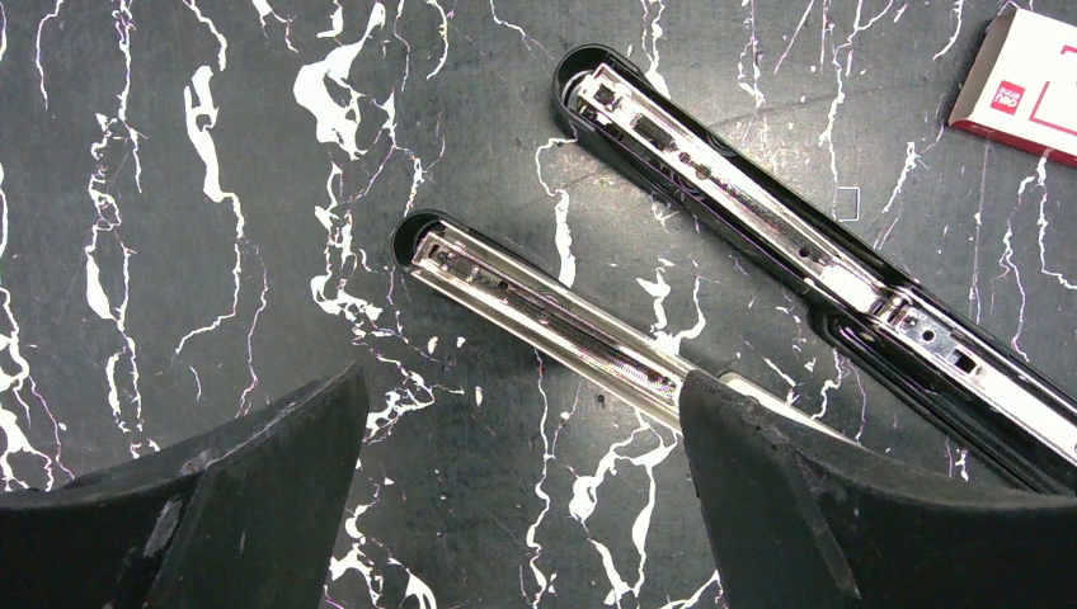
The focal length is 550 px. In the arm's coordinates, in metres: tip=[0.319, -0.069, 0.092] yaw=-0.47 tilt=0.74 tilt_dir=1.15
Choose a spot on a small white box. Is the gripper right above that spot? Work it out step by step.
Small white box: pixel (1015, 107)
Spot straight below the gripper: (528, 337)
Offset right in the image: about 0.173 m
Offset up in the image: about 0.083 m
Image right, in the arm's axes = (cos(yaw), sin(yaw)) = (cos(-0.47), sin(-0.47)) = (0.892, -0.453)
Image up, in the arm's axes = (-sin(yaw), cos(yaw)) = (0.453, 0.892)
Move = offset right * image right + offset up * image up = 0.173 * (0.892, -0.453) + 0.083 * (0.453, 0.892) = (0.192, -0.004) m
Target = tip + move = (0.319, -0.069) + (0.192, -0.004) = (0.511, -0.073) m
Length of the move = sqrt(0.192^2 + (-0.004)^2) = 0.192 m
Lined up (within 0.02 m)? 0.192 >= 0.02, so no
